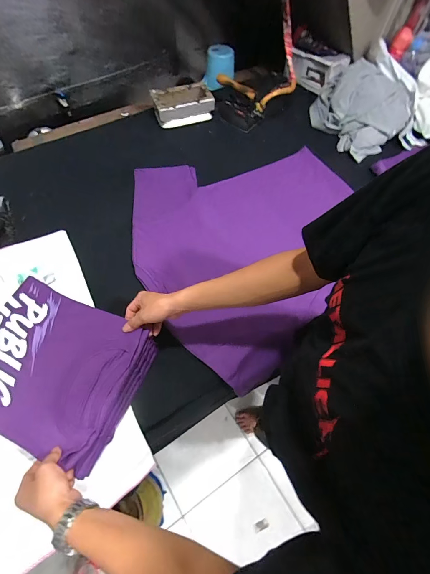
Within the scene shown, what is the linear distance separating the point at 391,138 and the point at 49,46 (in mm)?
1316

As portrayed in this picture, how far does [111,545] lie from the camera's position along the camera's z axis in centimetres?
35.3

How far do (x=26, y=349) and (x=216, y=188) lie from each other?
2.200 ft

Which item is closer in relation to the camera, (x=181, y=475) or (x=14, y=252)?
(x=14, y=252)

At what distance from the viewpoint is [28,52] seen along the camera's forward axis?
107.7cm

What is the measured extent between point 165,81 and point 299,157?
103.8cm

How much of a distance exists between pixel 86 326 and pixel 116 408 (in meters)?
0.18

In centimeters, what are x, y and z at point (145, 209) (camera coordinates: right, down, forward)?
(-20.8, -23.1, 85.6)

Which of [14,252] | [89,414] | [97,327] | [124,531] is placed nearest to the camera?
[124,531]

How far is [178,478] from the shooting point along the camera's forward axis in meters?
1.24

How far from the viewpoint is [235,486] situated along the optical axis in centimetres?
123.2

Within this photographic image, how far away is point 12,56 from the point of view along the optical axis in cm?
107.1

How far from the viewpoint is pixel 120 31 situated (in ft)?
3.96

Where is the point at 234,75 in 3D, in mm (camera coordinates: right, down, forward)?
(86, -917, 1248)

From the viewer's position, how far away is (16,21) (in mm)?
987

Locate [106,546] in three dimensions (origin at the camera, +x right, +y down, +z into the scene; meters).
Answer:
(-0.133, 0.318, 0.353)

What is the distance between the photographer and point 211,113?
1.10 m

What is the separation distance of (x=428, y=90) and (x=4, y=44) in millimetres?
1508

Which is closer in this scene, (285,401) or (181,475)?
(285,401)

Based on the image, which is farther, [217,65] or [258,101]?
[217,65]

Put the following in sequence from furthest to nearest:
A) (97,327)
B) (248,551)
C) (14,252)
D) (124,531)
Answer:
(248,551), (14,252), (97,327), (124,531)

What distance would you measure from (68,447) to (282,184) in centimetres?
90.6

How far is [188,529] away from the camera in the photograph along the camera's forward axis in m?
1.14
